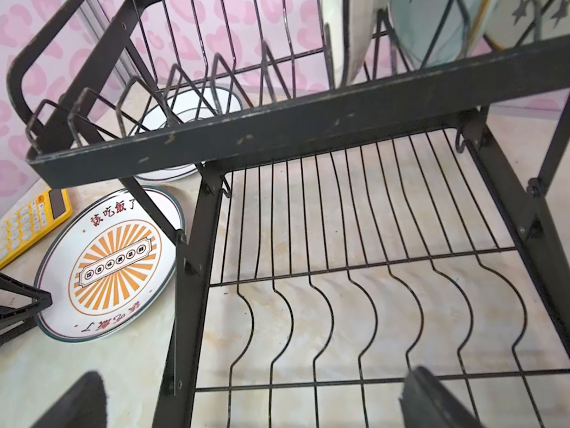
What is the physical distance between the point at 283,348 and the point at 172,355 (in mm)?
94

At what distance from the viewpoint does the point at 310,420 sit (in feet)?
0.946

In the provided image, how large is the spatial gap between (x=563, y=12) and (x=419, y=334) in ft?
0.722

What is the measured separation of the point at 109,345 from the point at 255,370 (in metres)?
0.169

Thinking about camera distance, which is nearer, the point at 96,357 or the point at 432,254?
the point at 432,254

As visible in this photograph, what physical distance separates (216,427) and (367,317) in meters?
0.152

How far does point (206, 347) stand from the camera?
0.355 m

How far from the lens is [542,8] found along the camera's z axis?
171 millimetres

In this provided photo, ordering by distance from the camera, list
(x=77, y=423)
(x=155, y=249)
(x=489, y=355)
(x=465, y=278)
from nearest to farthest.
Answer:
(x=77, y=423), (x=489, y=355), (x=465, y=278), (x=155, y=249)

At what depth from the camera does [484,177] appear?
362 mm

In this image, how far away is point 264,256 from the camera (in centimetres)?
38.6

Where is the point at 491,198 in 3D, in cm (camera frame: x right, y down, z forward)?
(19.0, -1.6, 36.1)

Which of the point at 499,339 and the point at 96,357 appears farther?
the point at 96,357

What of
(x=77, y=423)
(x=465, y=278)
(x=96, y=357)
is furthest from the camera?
(x=96, y=357)

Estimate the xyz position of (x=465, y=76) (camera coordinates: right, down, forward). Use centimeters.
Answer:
(6.1, -4.4, 12.8)

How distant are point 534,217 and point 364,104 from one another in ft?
0.673

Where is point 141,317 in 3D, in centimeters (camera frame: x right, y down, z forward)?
(-15.6, 10.3, 38.9)

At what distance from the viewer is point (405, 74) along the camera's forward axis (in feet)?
0.425

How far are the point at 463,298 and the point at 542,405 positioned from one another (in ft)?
0.251

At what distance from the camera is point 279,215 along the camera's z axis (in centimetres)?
41.2

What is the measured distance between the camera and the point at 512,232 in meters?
0.327

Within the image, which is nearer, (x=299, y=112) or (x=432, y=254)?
(x=299, y=112)

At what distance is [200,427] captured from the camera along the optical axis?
1.039ft
